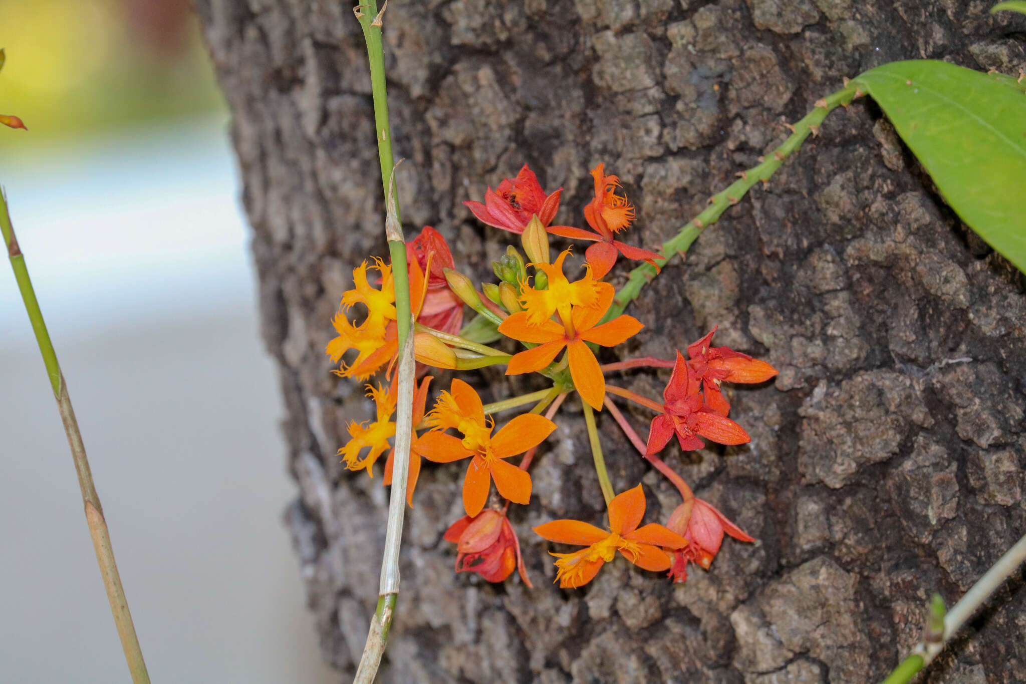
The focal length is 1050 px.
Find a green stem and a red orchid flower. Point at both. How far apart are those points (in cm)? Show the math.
Green stem: at (728, 199), depth ≈ 22.1 cm
Red orchid flower: at (606, 227), depth ≈ 19.5 cm
Gap in the image plane ≈ 2.9 cm
Depth gap = 22.1 - 19.5 = 2.6 cm
Straight-line distance = √(gap in the image plane² + depth gap²) = √(2.9² + 2.6²) = 3.9 cm
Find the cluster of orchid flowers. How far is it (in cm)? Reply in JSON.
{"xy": [565, 367], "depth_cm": 19.5}
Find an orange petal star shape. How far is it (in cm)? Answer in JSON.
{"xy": [610, 540], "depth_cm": 19.0}
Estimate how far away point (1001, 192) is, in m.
0.186
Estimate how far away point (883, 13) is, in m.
0.218
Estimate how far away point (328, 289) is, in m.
0.277
